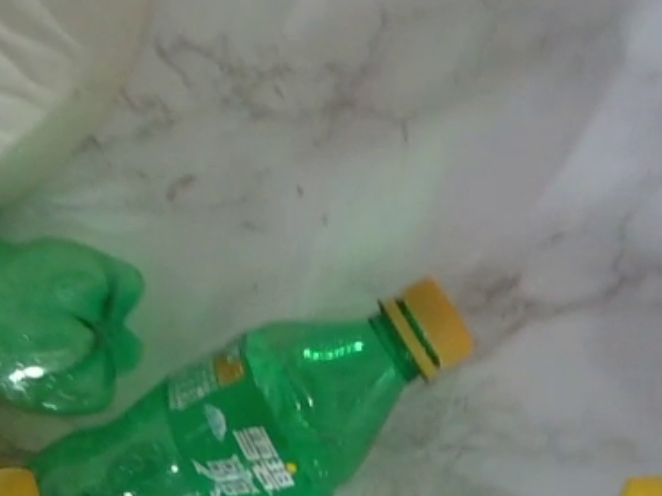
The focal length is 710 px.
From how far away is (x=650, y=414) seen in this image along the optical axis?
252 mm

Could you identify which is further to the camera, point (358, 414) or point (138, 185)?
point (138, 185)

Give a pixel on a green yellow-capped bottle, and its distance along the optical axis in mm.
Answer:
(237,461), 212 mm

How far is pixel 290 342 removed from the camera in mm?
228

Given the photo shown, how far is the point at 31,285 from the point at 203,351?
2.81 inches

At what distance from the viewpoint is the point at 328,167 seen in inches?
10.80

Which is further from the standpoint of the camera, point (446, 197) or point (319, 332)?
point (446, 197)

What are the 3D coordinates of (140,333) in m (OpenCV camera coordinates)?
(-0.075, 0.034, 0.278)

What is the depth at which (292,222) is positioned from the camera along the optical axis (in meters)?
0.274

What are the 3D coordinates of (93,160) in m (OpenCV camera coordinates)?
(-0.097, -0.036, 0.287)

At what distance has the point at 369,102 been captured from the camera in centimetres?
27.4

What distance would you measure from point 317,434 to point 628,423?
0.116 meters

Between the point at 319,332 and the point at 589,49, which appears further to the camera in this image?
the point at 589,49

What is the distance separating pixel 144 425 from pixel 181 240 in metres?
0.082

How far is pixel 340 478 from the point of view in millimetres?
223

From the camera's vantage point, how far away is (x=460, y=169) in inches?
10.53

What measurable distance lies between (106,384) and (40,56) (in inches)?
4.40

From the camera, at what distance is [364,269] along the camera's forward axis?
0.883ft
